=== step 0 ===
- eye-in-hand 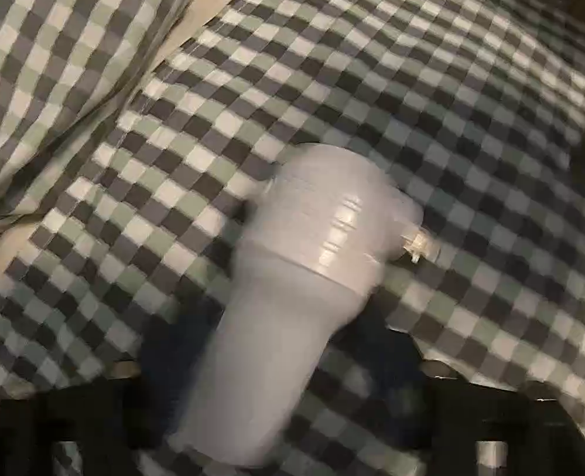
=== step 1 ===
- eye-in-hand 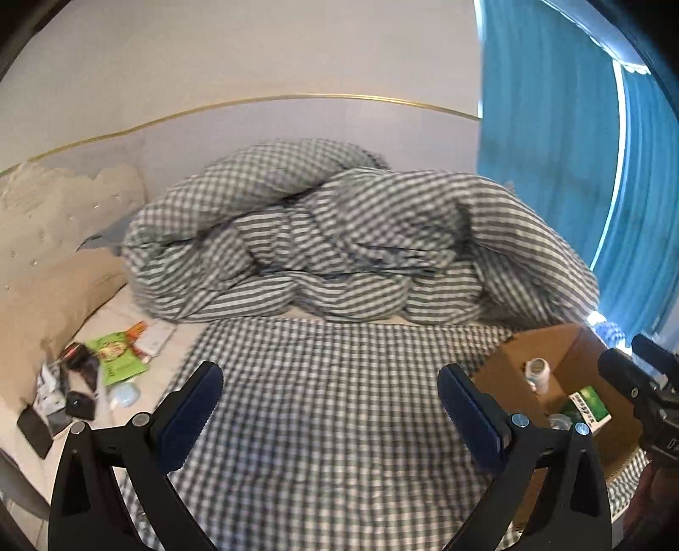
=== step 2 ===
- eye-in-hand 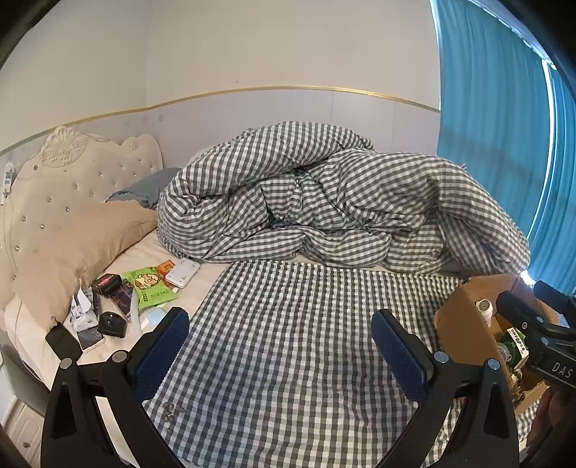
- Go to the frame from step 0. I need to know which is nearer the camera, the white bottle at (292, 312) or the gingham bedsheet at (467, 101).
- The white bottle.
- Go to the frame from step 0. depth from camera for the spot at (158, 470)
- 0.108 metres.
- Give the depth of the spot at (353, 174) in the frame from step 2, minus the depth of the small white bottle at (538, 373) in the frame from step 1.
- 0.191 metres.
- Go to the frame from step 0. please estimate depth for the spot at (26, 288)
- 0.123 metres.
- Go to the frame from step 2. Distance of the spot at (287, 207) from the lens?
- 0.622 metres.
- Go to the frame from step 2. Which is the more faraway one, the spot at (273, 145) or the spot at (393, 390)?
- The spot at (273, 145).
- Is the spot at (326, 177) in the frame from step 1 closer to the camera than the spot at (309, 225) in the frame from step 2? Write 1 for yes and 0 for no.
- 1
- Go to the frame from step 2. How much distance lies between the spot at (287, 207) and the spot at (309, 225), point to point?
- 0.087 metres.
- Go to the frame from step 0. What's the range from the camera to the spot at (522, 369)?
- 0.110 metres.
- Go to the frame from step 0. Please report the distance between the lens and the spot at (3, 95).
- 0.103 metres.
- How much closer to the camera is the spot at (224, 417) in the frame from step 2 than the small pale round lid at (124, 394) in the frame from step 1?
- 0.084 metres.
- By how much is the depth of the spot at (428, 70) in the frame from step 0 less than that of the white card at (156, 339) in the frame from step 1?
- 0.345 metres.
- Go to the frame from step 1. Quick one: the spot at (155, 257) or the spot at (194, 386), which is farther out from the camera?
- The spot at (155, 257).
